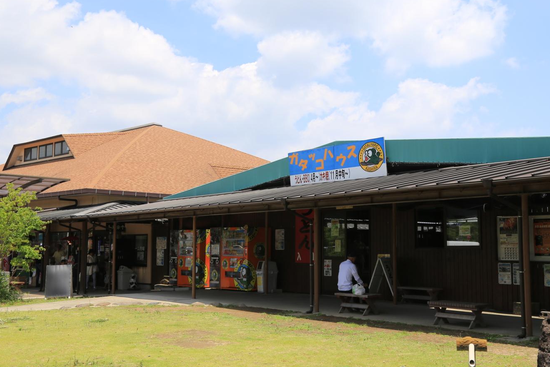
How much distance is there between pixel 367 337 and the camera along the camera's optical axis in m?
10.1

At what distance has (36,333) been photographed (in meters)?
11.1

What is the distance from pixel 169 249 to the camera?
74.8ft

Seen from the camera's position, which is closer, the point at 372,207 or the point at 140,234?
the point at 372,207

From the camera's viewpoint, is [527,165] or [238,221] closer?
[527,165]

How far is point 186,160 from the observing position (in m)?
30.2

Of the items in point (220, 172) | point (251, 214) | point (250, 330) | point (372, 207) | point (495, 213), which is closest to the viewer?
point (250, 330)

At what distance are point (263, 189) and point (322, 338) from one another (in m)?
10.5

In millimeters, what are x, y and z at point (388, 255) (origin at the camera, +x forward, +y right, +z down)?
(15724, 3024, 1918)

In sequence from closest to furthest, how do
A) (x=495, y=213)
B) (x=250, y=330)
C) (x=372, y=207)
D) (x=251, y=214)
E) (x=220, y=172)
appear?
(x=250, y=330) → (x=495, y=213) → (x=372, y=207) → (x=251, y=214) → (x=220, y=172)

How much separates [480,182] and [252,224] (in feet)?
38.5

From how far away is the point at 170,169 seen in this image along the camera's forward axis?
2829cm

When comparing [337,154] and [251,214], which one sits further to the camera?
[251,214]

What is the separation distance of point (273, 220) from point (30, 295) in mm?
8879

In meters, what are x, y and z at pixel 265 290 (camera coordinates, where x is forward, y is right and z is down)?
(19.18, -0.31, 3.43)

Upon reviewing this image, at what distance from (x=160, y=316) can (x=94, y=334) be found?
2.81 metres

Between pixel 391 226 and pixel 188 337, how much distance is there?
296 inches

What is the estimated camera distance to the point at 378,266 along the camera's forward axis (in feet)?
49.7

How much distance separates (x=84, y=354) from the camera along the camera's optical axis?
875 cm

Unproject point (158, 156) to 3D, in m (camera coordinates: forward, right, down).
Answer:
(29.44, -5.75, -1.32)

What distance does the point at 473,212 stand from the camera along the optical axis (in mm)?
13915

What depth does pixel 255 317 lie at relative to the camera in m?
13.2

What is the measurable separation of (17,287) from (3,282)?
398cm
